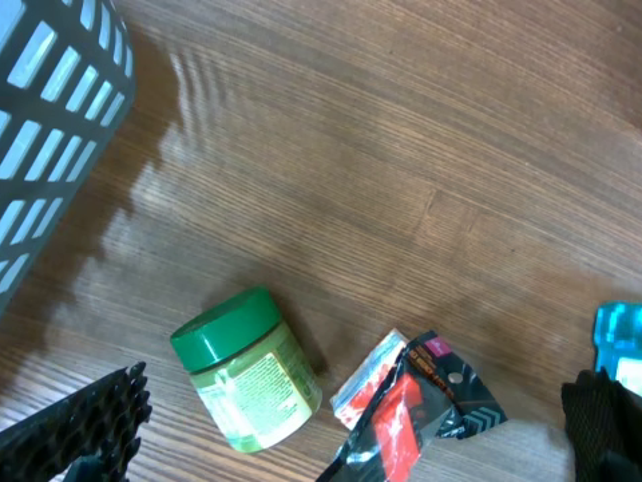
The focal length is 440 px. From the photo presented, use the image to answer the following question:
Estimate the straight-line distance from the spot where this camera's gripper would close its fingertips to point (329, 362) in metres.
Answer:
0.232

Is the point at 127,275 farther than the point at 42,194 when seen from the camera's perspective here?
Yes

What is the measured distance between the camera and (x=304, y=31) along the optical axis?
305 millimetres

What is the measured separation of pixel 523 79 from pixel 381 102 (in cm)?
11.3

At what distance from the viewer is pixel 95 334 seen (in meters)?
0.306

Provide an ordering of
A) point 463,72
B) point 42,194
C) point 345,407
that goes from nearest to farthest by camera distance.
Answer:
point 42,194
point 345,407
point 463,72

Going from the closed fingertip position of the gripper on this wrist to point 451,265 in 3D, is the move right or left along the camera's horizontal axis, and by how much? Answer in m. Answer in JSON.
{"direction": "right", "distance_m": 0.093}

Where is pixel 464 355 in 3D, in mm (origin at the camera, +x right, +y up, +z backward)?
(112, -89, -329)

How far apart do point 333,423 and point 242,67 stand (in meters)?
0.264

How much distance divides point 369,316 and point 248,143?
15.1cm

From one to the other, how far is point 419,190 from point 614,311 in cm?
18.5

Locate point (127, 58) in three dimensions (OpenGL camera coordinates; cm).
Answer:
(-10.3, 9.8, -24.0)

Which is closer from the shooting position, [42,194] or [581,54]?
[42,194]

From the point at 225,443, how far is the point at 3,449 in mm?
278

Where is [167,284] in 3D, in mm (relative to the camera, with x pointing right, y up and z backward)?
(-105, -30, -307)

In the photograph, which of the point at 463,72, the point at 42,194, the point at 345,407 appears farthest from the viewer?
the point at 463,72

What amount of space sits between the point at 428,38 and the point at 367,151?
0.095m

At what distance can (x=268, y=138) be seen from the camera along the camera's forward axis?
1.007 feet

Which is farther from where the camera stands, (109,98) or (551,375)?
(551,375)

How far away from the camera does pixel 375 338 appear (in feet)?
1.056

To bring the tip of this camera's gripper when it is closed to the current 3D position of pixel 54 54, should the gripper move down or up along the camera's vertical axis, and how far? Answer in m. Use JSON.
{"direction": "up", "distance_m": 0.104}

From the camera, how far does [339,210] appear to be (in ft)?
1.030

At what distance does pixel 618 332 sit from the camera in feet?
1.050

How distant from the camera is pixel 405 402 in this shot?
0.918ft

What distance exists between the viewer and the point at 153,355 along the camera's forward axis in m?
0.310

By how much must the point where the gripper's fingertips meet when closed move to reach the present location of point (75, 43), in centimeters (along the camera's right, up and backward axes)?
(-10.4, 11.3, -8.5)

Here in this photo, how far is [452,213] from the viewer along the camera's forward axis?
0.321 m
